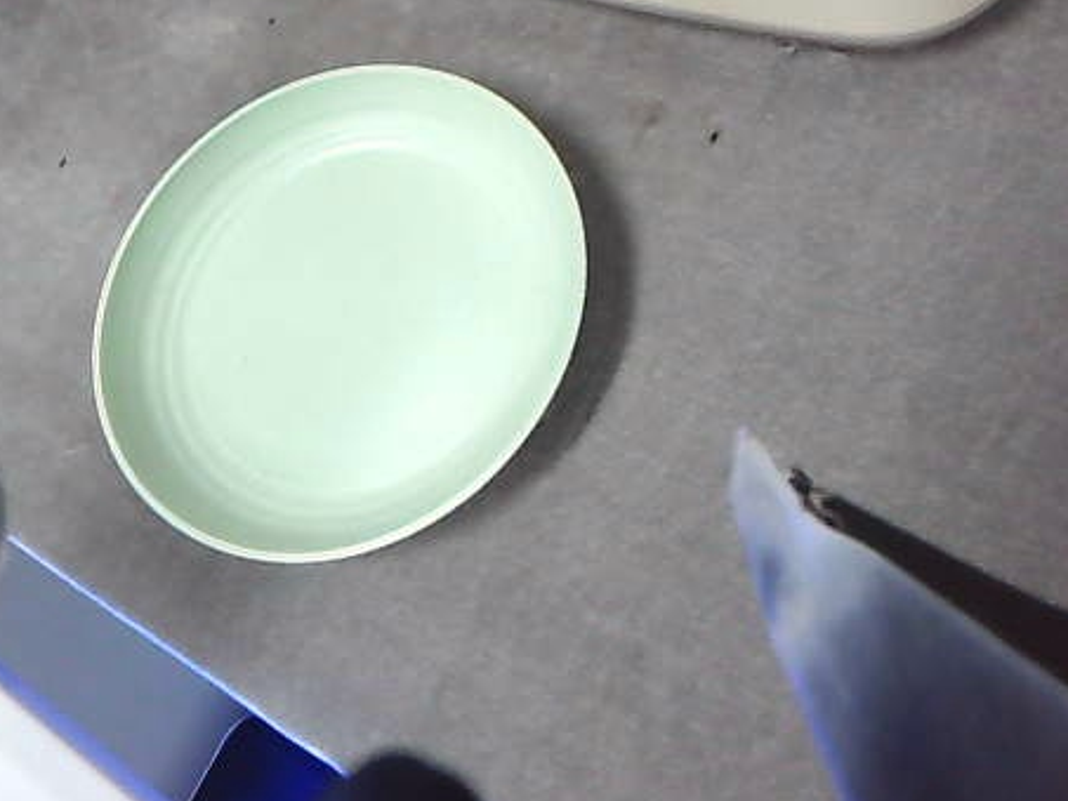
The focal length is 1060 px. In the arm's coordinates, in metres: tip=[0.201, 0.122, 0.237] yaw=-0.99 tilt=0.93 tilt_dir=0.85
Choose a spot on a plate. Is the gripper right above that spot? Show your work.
Plate: pixel (343, 307)
Spot straight below the gripper: (624, 720)
Error right in the picture ≈ -0.089 m
Error up in the picture ≈ 0.148 m
Picture right, in the arm's axes = (cos(yaw), sin(yaw)) = (cos(-0.99), sin(-0.99)) = (0.549, -0.836)
Picture up, in the arm's axes = (-sin(yaw), cos(yaw)) = (0.836, 0.549)
Move = error right × picture right + error up × picture up = -0.089 × (0.549, -0.836) + 0.148 × (0.836, 0.549) = (0.075, 0.156) m
Target = tip + move = (0.201, 0.122) + (0.075, 0.156) = (0.276, 0.278) m
Length of the move = √(0.075² + 0.156²) = 0.173 m
Lined up (within 0.02 m)? 0.173 ≥ 0.02, so no
